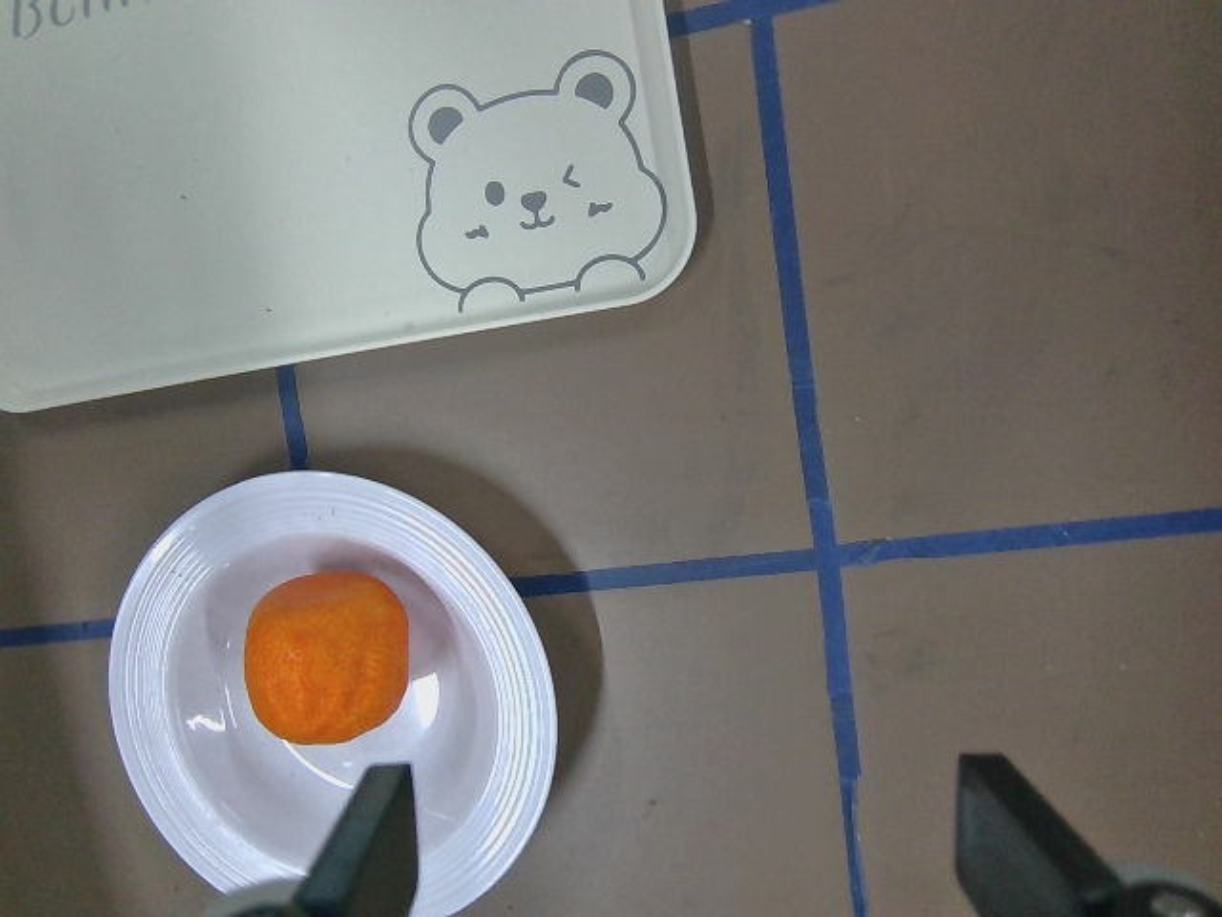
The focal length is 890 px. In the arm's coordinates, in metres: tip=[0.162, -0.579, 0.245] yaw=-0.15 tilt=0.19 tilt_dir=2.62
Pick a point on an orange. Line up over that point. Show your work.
Orange: pixel (329, 631)
Where the gripper would land: (740, 559)
Offset right in the image: about -0.171 m
Offset up in the image: about -0.022 m
Image right, in the arm's axes = (cos(yaw), sin(yaw)) = (cos(-0.15), sin(-0.15)) = (0.989, -0.149)
Image up, in the arm's axes = (-sin(yaw), cos(yaw)) = (0.149, 0.989)
Move = offset right * image right + offset up * image up = -0.171 * (0.989, -0.149) + (-0.022) * (0.149, 0.989) = (-0.172, 0.004) m
Target = tip + move = (0.162, -0.579) + (-0.172, 0.004) = (-0.010, -0.575) m
Distance to move = sqrt((-0.172)^2 + 0.004^2) = 0.172 m
Lined up before the move (within 0.02 m)? 0.172 >= 0.02, so no
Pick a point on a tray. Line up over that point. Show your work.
Tray: pixel (270, 182)
Where the gripper would land: (740, 559)
Offset right in the image: about -0.216 m
Offset up in the image: about 0.182 m
Image right, in the arm's axes = (cos(yaw), sin(yaw)) = (cos(-0.15), sin(-0.15)) = (0.989, -0.149)
Image up, in the arm's axes = (-sin(yaw), cos(yaw)) = (0.149, 0.989)
Move = offset right * image right + offset up * image up = -0.216 * (0.989, -0.149) + 0.182 * (0.149, 0.989) = (-0.187, 0.212) m
Target = tip + move = (0.162, -0.579) + (-0.187, 0.212) = (-0.025, -0.367) m
Distance to move = sqrt((-0.187)^2 + 0.212^2) = 0.283 m
Lined up before the move (within 0.02 m)? 0.283 >= 0.02, so no
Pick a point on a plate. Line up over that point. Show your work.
Plate: pixel (243, 801)
Where the gripper would land: (740, 559)
Offset right in the image: about -0.248 m
Offset up in the image: about -0.120 m
Image right, in the arm's axes = (cos(yaw), sin(yaw)) = (cos(-0.15), sin(-0.15)) = (0.989, -0.149)
Image up, in the arm's axes = (-sin(yaw), cos(yaw)) = (0.149, 0.989)
Move = offset right * image right + offset up * image up = -0.248 * (0.989, -0.149) + (-0.120) * (0.149, 0.989) = (-0.263, -0.082) m
Target = tip + move = (0.162, -0.579) + (-0.263, -0.082) = (-0.101, -0.661) m
Distance to move = sqrt((-0.263)^2 + (-0.082)^2) = 0.275 m
Lined up before the move (within 0.02 m)? 0.275 >= 0.02, so no
